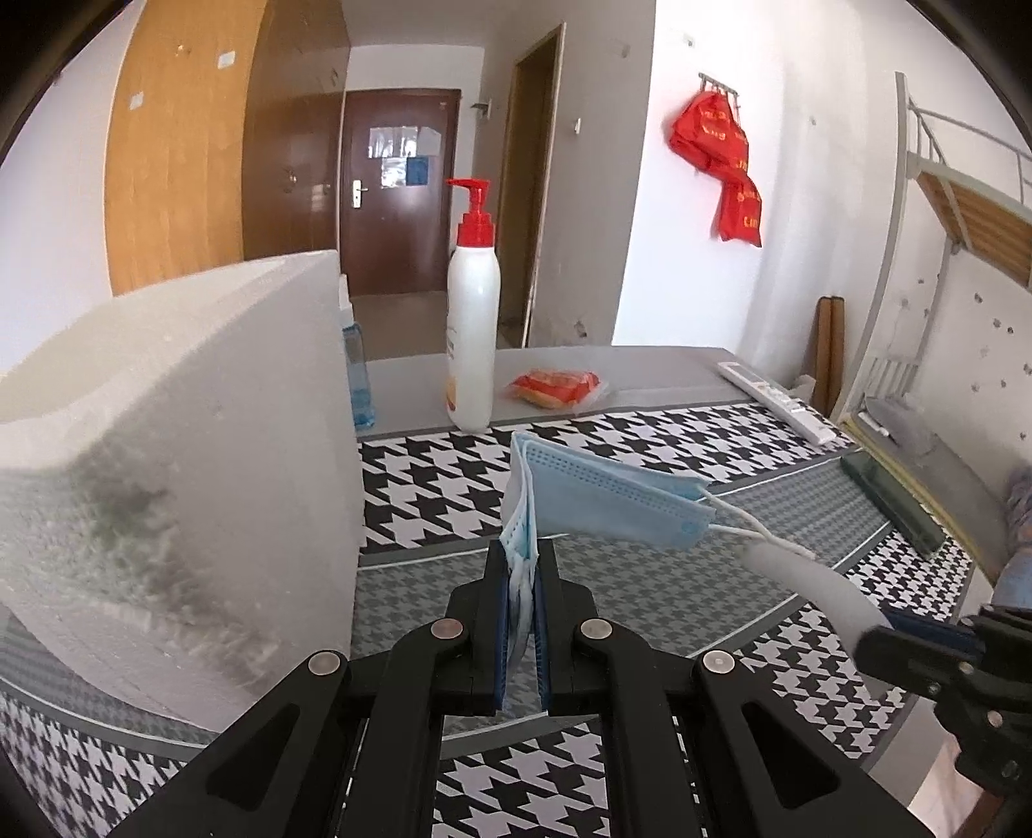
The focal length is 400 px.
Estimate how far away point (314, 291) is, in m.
0.133
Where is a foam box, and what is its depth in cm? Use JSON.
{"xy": [180, 469], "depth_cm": 5.4}
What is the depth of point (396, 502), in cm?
25.4
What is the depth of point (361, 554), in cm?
21.6
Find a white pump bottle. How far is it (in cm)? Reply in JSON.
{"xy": [475, 274], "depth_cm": 25.8}
